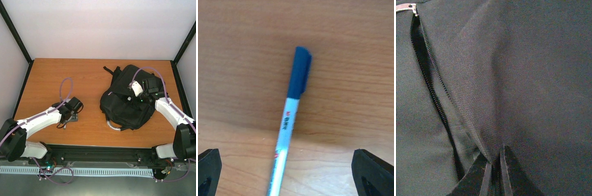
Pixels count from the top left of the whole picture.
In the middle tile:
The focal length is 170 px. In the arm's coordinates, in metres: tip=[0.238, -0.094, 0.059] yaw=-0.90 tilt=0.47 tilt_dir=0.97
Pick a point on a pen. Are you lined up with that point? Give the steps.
Pen: at (294, 102)
Where the gripper would land: (295, 140)
Error right in the image ≈ 0.001 m
Error up in the image ≈ 0.032 m
Image right, in the arm's axes = (cos(yaw), sin(yaw)) = (cos(-0.90), sin(-0.90)) = (0.622, -0.783)
Image up, in the arm's axes = (-sin(yaw), cos(yaw)) = (0.783, 0.622)
Move = error right × image right + error up × image up = 0.001 × (0.622, -0.783) + 0.032 × (0.783, 0.622) = (0.026, 0.019) m
New position = tip + move = (0.238, -0.094) + (0.026, 0.019) = (0.264, -0.075) m
Length of the move = √(0.026² + 0.019²) = 0.032 m
Lined up (within 0.02 m)? 0.032 ≥ 0.02, so no
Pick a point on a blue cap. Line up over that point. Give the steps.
Blue cap: at (302, 71)
Where the gripper would land: (295, 140)
Error right in the image ≈ 0.007 m
Error up in the image ≈ 0.057 m
Image right, in the arm's axes = (cos(yaw), sin(yaw)) = (cos(-0.90), sin(-0.90)) = (0.622, -0.783)
Image up, in the arm's axes = (-sin(yaw), cos(yaw)) = (0.783, 0.622)
Move = error right × image right + error up × image up = 0.007 × (0.622, -0.783) + 0.057 × (0.783, 0.622) = (0.049, 0.030) m
New position = tip + move = (0.238, -0.094) + (0.049, 0.030) = (0.287, -0.064) m
Length of the move = √(0.049² + 0.030²) = 0.057 m
Already lined up (within 0.02 m)? 0.057 ≥ 0.02, so no
